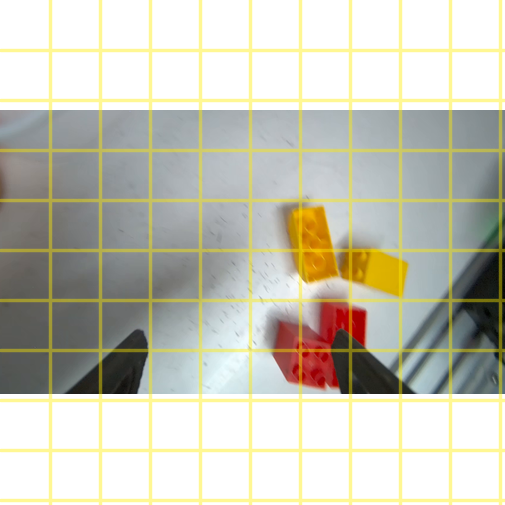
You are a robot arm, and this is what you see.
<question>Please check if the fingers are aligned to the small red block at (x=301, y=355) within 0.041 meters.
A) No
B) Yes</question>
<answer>A)</answer>
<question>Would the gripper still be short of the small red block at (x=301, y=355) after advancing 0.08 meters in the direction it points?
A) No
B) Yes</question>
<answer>A)</answer>
